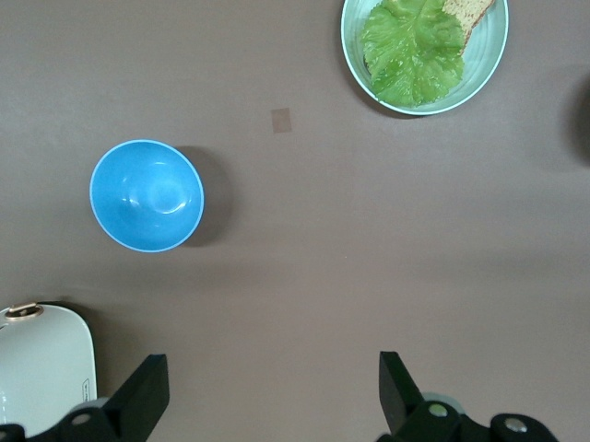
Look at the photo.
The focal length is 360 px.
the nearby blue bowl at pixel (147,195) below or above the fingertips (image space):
Above
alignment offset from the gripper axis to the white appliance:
28.8 cm to the left; 12.1 cm down
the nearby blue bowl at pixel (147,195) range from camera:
46.6 cm
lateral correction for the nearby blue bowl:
Left
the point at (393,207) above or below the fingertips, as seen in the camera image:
Above
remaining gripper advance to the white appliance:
23.7 cm
